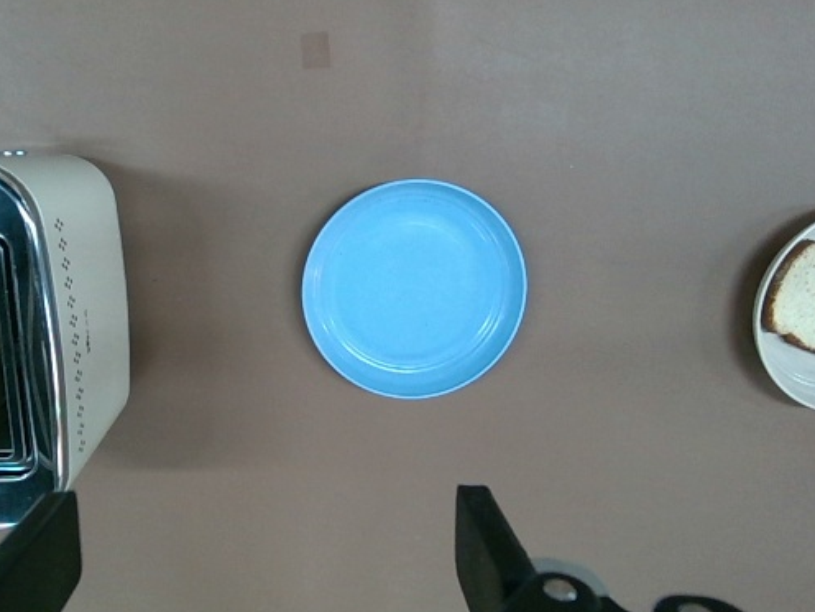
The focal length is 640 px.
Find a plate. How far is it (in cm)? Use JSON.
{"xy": [414, 272], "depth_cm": 57.5}
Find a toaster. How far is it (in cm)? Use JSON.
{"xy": [2, 239], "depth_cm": 38.6}
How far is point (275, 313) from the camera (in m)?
0.59
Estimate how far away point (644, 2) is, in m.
0.54
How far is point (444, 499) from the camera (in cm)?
62.4
